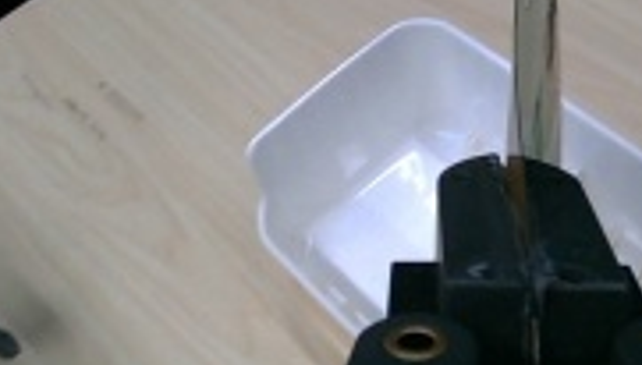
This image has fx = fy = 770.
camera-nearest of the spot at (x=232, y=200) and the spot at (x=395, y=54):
spot at (x=395, y=54)
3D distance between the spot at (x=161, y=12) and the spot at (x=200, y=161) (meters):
0.141
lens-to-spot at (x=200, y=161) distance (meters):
0.500
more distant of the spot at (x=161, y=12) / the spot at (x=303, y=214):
spot at (x=161, y=12)
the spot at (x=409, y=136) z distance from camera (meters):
0.460
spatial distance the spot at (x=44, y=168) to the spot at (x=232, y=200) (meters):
0.133
